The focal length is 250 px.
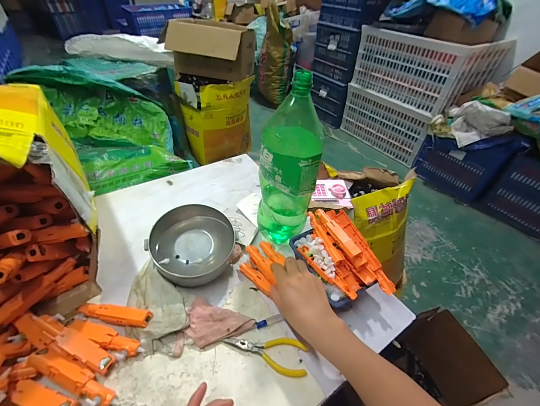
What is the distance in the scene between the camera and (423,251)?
1.339 meters

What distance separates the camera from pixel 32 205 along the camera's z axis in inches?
14.44

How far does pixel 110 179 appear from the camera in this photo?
663mm

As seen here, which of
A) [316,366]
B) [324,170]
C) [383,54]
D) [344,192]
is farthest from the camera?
[383,54]

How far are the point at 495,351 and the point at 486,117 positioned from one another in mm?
1096

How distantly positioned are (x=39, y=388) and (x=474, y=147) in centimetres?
183.2

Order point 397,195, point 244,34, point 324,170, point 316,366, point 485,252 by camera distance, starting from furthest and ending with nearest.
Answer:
point 485,252 > point 244,34 > point 324,170 > point 397,195 > point 316,366

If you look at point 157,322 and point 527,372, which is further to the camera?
point 527,372

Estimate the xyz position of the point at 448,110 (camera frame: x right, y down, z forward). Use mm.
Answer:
(1047, -541, 1479)

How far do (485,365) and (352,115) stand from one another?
1.795 m

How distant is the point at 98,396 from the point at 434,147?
73.32 inches

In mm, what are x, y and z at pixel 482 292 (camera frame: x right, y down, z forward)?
(1009, 421, 1192)

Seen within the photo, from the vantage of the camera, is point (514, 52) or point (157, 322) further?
point (514, 52)

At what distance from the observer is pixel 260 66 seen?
2257mm

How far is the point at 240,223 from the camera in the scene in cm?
55.5

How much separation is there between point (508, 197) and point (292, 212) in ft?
5.058

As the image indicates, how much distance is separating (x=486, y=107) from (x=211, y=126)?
4.477 feet

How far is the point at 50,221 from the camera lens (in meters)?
0.361

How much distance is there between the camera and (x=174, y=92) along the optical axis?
1051 mm

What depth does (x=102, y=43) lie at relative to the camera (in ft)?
3.167

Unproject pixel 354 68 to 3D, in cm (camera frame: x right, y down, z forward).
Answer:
(63.4, -100.7, 188.5)

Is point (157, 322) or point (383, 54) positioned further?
point (383, 54)

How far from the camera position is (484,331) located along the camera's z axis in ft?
3.446
